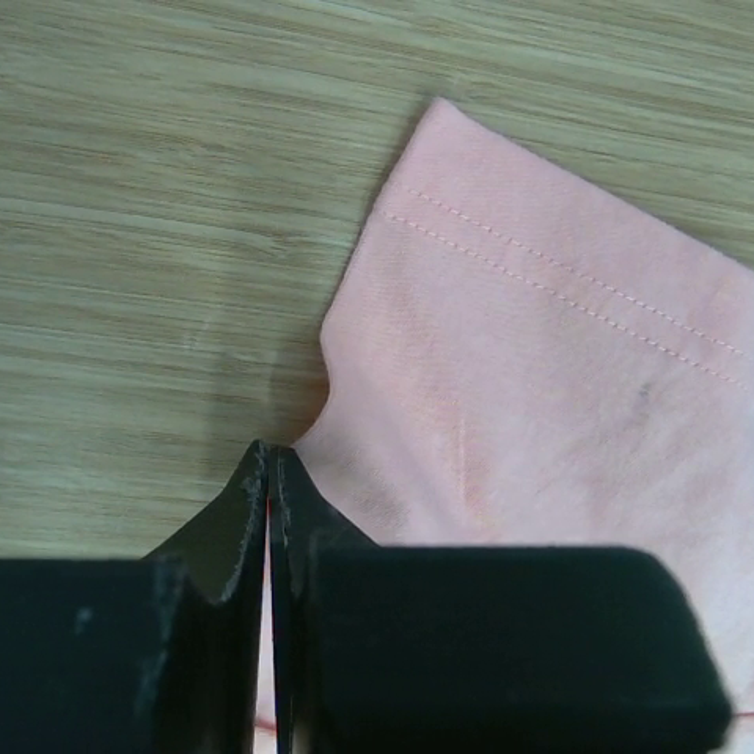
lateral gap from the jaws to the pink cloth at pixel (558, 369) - right by 71 millimeters
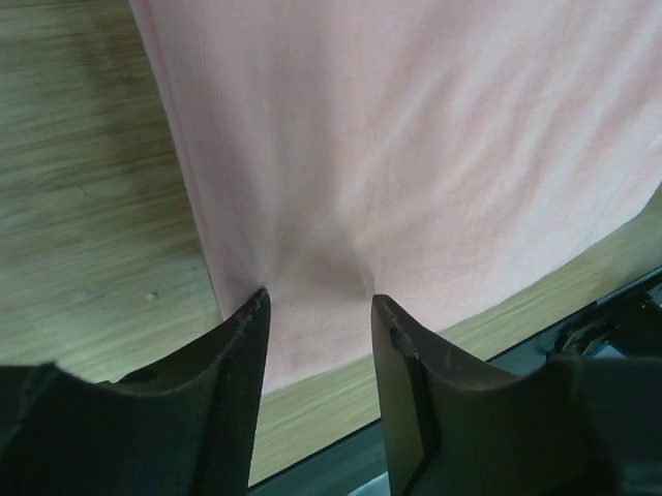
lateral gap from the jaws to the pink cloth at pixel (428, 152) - right by 34 millimeters
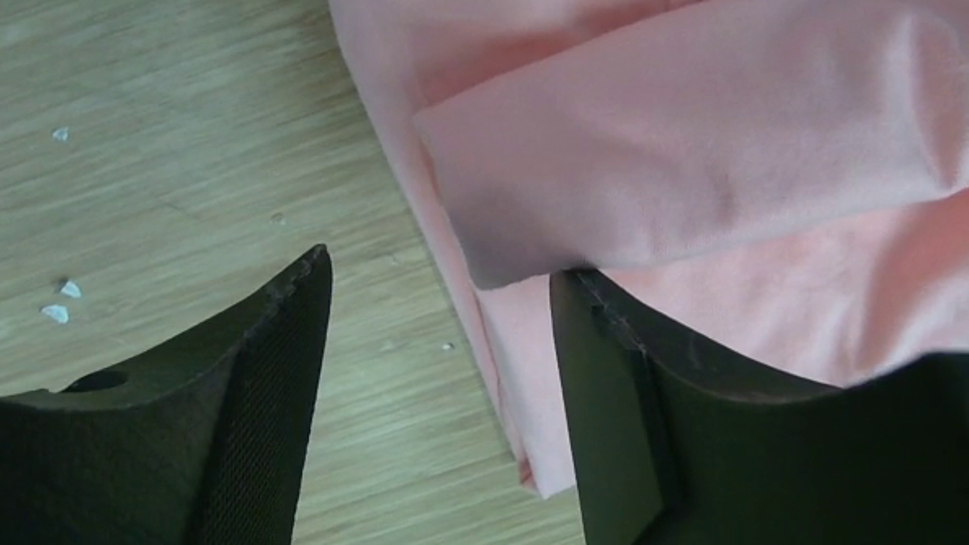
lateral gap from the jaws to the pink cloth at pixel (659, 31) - right by 50 millimeters
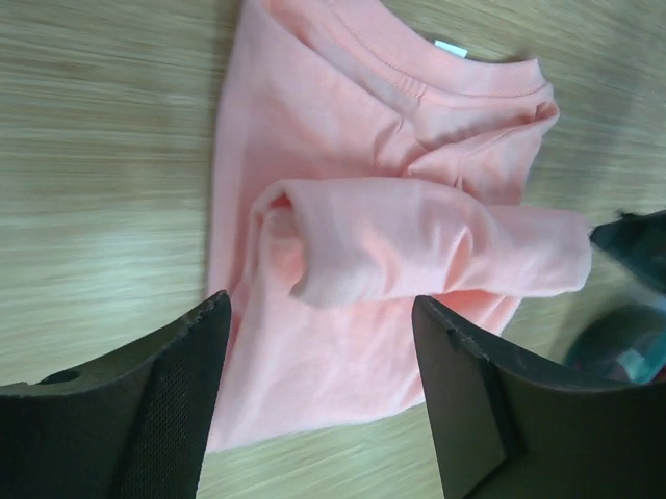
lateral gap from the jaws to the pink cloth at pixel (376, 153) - right by 28 millimeters
